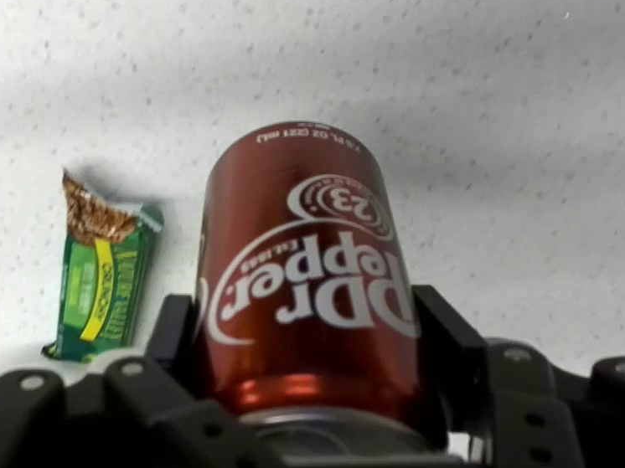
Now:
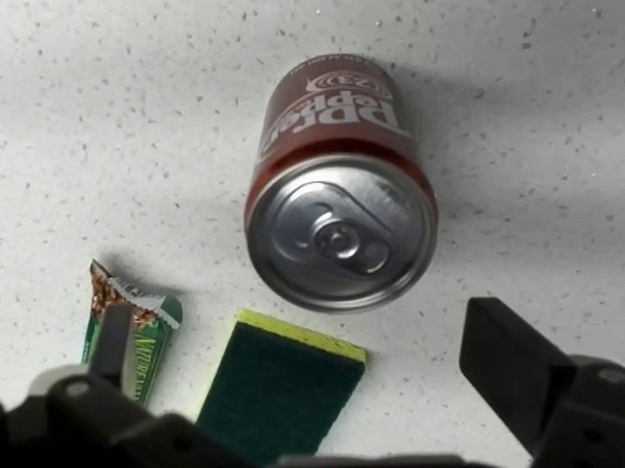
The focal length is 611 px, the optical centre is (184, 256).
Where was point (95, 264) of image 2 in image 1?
[67, 177]
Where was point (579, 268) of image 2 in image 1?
[559, 124]
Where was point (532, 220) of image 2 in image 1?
[509, 76]
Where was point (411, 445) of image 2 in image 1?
hidden
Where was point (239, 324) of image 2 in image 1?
hidden
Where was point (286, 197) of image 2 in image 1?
moved
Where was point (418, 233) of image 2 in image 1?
moved
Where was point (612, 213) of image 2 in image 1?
[587, 59]
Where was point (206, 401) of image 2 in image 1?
hidden
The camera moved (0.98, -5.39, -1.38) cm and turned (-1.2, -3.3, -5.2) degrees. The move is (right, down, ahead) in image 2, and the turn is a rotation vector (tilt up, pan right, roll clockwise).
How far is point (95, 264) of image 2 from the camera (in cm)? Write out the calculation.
In image 1: (67, 177)
Lens distortion: small
With the camera's turn undone = (67, 177) rotated by (1.2, 3.3, 5.2) degrees = (111, 156)
Parallax in y = 156 - 264 = -108 px
Pixels from centre = 156 - 256 = -100 px
Depth = (focal length × move down - pixels from centre × move ahead) / parallax = (611 × (-5.39) - (-100) × (-1.38)) / (-108) = (-3293.29 - 138) / (-108) = -3431.29 / (-108) = 31.8 cm
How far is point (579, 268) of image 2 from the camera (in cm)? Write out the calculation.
In image 1: (559, 124)
Lens distortion: small
With the camera's turn undone = (559, 124) rotated by (1.2, 3.3, 5.2) degrees = (623, 143)
Parallax in y = 143 - 268 = -125 px
Pixels from centre = 143 - 256 = -113 px
Depth = (focal length × move down - pixels from centre × move ahead) / parallax = (611 × (-5.39) - (-113) × (-1.38)) / (-125) = (-3293.29 - 155.94) / (-125) = -3449.23 / (-125) = 27.6 cm
